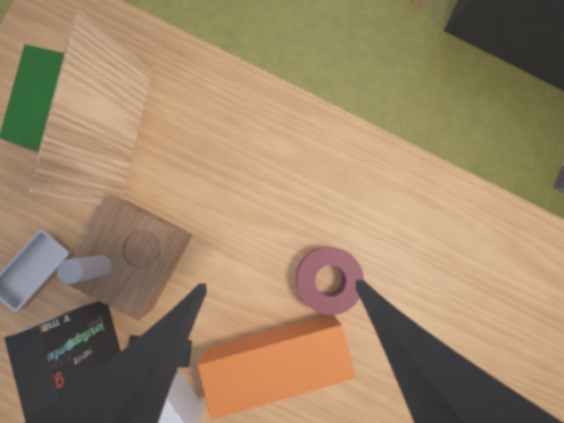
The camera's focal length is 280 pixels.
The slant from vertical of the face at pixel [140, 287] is 90°.
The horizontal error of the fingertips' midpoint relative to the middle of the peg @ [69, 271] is 16.0 cm.
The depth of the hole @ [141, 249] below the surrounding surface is 0.5 cm.
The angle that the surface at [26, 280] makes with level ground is 0°.
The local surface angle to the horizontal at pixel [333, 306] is 0°.
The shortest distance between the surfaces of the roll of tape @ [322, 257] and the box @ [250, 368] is 0.4 cm.
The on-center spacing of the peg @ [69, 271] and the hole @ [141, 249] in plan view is 4.0 cm.
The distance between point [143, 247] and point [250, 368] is 15.2 cm.
